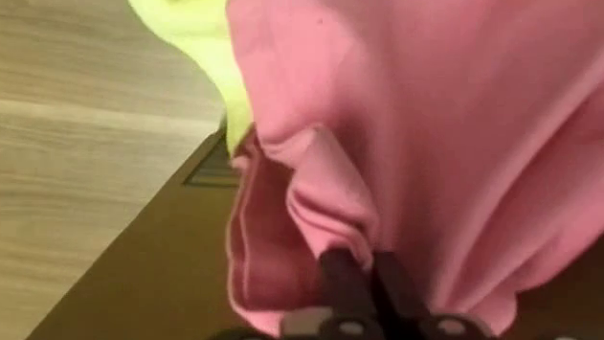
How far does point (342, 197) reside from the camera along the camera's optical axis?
0.165m

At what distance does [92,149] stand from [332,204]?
1.093 ft

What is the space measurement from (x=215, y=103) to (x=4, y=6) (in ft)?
0.485

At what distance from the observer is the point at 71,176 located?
47.7 centimetres

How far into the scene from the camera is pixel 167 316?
0.248m

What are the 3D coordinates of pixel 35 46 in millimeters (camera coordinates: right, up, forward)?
(-170, 79, 438)

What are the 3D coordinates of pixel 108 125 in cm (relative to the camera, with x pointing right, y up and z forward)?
(-12.7, 2.9, 45.2)

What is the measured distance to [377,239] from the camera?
17.0 centimetres

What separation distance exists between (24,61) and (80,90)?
4.2 centimetres

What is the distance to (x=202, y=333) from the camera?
0.238 m

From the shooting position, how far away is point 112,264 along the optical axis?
28.6 centimetres

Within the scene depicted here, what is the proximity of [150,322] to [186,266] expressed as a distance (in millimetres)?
38

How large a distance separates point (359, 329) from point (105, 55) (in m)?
0.345

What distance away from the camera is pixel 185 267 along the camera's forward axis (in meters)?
0.280

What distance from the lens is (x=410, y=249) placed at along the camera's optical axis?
17.5cm

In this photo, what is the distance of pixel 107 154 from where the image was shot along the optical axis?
1.517 ft

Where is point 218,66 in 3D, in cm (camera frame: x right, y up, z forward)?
(-4.7, 5.7, 39.0)

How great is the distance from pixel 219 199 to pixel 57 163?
190 mm
